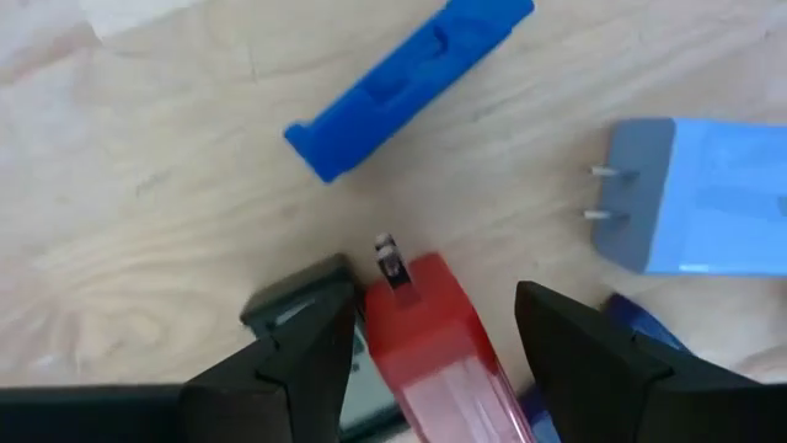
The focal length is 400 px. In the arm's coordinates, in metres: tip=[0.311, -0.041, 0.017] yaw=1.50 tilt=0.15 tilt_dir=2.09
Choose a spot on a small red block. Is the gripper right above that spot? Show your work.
Small red block: pixel (423, 339)
Where the gripper would land: (433, 295)
Error right in the image ~ -0.007 m
Error up in the image ~ 0.001 m
Image right, in the arm's axes = (cos(yaw), sin(yaw)) = (cos(1.50), sin(1.50)) = (0.071, 0.997)
Image up, in the arm's axes = (-sin(yaw), cos(yaw)) = (-0.997, 0.071)
Move = error right * image right + error up * image up = -0.007 * (0.071, 0.997) + 0.001 * (-0.997, 0.071) = (-0.001, -0.007) m
New position = tip + move = (0.311, -0.041) + (-0.001, -0.007) = (0.310, -0.048) m
Length of the move = sqrt((-0.001)**2 + (-0.007)**2) = 0.007 m
Lined up (within 0.02 m)? 0.007 < 0.02, so yes
